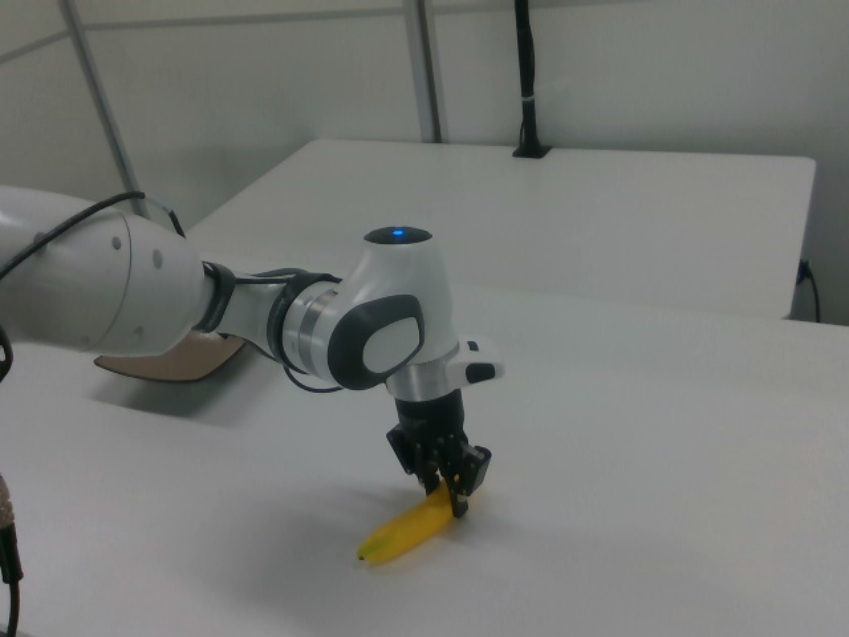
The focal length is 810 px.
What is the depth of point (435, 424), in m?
0.869
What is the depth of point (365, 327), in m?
0.738
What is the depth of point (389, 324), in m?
0.750
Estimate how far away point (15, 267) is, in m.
0.514
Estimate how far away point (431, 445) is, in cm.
91.3
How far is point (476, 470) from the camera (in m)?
0.883
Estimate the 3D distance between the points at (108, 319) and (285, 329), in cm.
23.1
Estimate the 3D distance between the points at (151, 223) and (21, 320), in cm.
11.8
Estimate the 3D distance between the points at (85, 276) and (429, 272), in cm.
34.3
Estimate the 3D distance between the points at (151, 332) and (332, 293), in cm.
21.4
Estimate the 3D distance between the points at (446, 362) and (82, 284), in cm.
39.4
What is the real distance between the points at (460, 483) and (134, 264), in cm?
49.1
